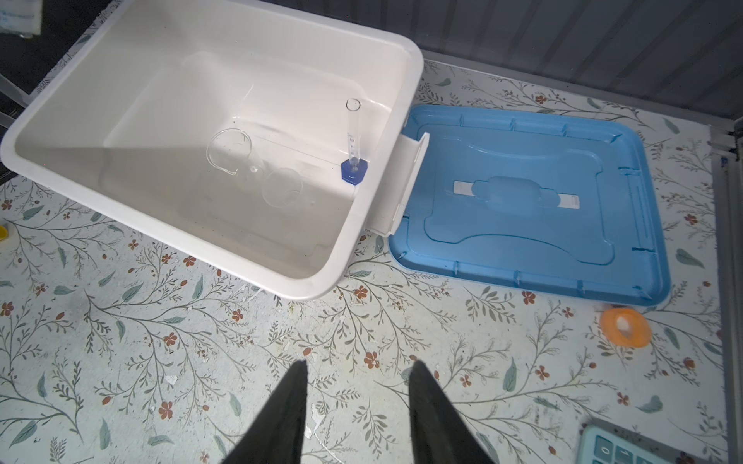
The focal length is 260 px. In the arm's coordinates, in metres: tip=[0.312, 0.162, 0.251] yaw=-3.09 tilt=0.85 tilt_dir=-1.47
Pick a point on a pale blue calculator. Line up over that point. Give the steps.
Pale blue calculator: pixel (605, 448)
Spot straight below the gripper: (366, 347)
Gap right in the image ~ 0.238 m
Gap up in the image ~ -0.087 m
Image right, in the arm's axes = (cos(yaw), sin(yaw)) = (cos(-3.09), sin(-3.09)) = (-0.999, -0.052)
Image up, in the arm's axes = (-sin(yaw), cos(yaw)) = (0.052, -0.999)
Move = gap right * image right + gap up * image up = 0.238 * (-0.999, -0.052) + (-0.087) * (0.052, -0.999) = (-0.242, 0.075) m
New position = tip + move = (0.312, 0.162) + (-0.242, 0.075) = (0.070, 0.237) m
Distance to move = sqrt((-0.242)**2 + 0.075**2) = 0.253 m
Already lined up (within 0.02 m)? 0.253 >= 0.02, so no
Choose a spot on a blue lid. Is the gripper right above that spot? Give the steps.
Blue lid: pixel (532, 210)
Spot straight below the gripper: (366, 347)
Gap right in the image ~ 0.230 m
Gap up in the image ~ 0.159 m
Image right, in the arm's axes = (cos(yaw), sin(yaw)) = (cos(-3.09), sin(-3.09)) = (-0.999, -0.052)
Image up, in the arm's axes = (-sin(yaw), cos(yaw)) = (0.052, -0.999)
Move = gap right * image right + gap up * image up = 0.230 * (-0.999, -0.052) + 0.159 * (0.052, -0.999) = (-0.222, -0.171) m
New position = tip + move = (0.312, 0.162) + (-0.222, -0.171) = (0.090, -0.009) m
Distance to move = sqrt((-0.222)**2 + (-0.171)**2) = 0.280 m
Lined up (within 0.02 m)? 0.280 >= 0.02, so no
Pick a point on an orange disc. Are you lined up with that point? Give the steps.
Orange disc: pixel (625, 327)
Spot straight below the gripper: (366, 347)
Gap right in the image ~ 0.297 m
Gap up in the image ~ 0.018 m
Image right, in the arm's axes = (cos(yaw), sin(yaw)) = (cos(-3.09), sin(-3.09)) = (-0.999, -0.052)
Image up, in the arm's axes = (-sin(yaw), cos(yaw)) = (0.052, -0.999)
Move = gap right * image right + gap up * image up = 0.297 * (-0.999, -0.052) + 0.018 * (0.052, -0.999) = (-0.296, -0.033) m
New position = tip + move = (0.312, 0.162) + (-0.296, -0.033) = (0.016, 0.129) m
Distance to move = sqrt((-0.296)**2 + (-0.033)**2) = 0.298 m
Lined up (within 0.02 m)? 0.298 >= 0.02, so no
